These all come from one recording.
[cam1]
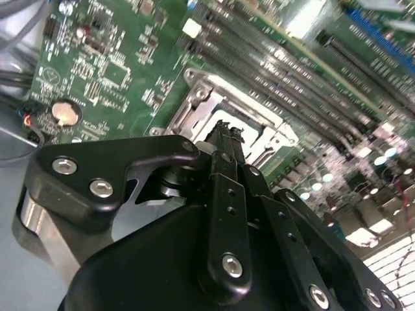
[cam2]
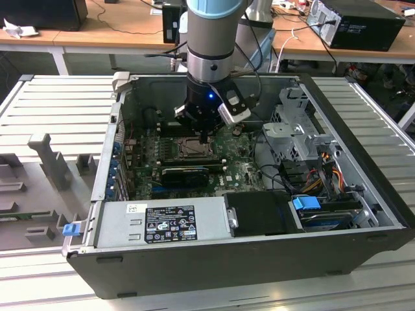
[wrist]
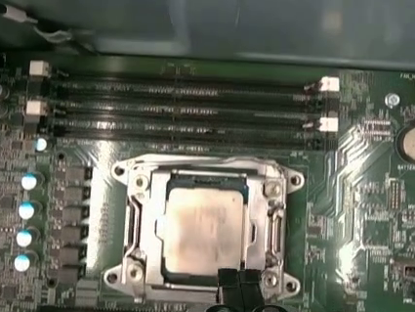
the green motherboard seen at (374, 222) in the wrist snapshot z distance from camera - 207 mm
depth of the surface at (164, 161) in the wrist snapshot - 204 mm
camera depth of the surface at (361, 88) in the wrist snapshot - 209 mm
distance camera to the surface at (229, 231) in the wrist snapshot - 199 mm
